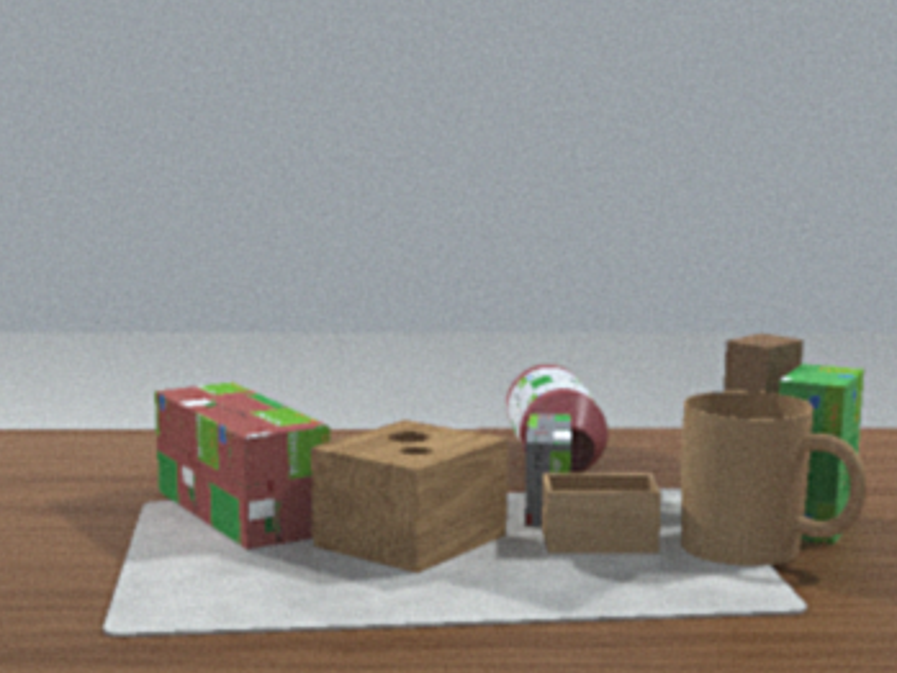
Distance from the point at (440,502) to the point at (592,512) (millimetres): 98 mm
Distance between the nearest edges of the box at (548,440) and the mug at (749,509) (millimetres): 74 mm
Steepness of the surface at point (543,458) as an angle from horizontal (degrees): 90°
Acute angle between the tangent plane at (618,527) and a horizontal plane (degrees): 90°
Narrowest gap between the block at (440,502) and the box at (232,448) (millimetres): 5 mm
